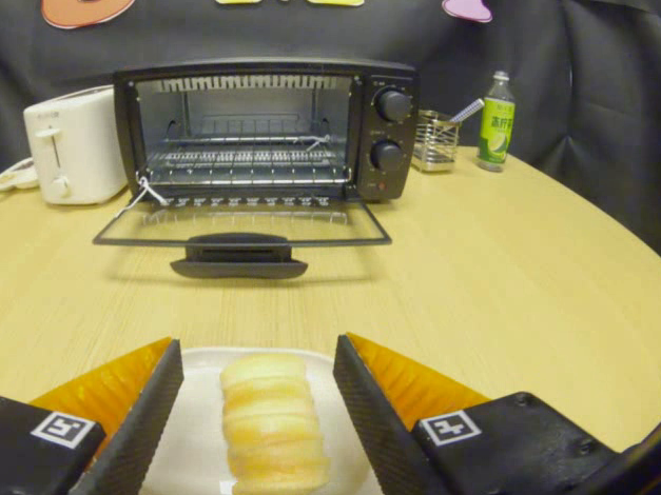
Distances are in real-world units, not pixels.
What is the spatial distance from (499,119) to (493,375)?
0.525 metres

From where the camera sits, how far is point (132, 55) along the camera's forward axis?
1.797 feet

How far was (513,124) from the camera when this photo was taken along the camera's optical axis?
860 millimetres

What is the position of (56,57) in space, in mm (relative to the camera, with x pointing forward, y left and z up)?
(487, 612, 504)

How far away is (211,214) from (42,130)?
259 millimetres

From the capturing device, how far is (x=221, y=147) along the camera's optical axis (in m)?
0.470

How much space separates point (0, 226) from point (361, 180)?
1.645 ft

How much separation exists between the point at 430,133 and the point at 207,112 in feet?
1.211

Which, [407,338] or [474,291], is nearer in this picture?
[407,338]

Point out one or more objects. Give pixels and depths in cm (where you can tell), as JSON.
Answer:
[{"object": "white pop-up toaster", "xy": [75, 145], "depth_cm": 31.8}, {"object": "white plate", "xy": [198, 468], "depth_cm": 13.7}, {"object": "pale yellow ridged bread roll", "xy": [271, 429]}, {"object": "black toaster oven", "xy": [264, 133], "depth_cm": 52.1}, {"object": "green bottle", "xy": [496, 122], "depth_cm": 54.5}, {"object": "small mesh holder", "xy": [436, 142]}]

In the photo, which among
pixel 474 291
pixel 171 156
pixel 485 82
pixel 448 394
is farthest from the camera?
pixel 485 82

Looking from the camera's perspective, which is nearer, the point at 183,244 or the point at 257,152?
the point at 183,244

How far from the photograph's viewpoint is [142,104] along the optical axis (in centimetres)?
31.2

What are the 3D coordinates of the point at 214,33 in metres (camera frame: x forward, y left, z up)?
(0.573, 0.226, 0.527)

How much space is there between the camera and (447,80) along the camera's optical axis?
0.752 m

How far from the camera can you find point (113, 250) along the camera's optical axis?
310mm

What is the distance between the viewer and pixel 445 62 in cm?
72.3

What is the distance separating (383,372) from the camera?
0.119 metres
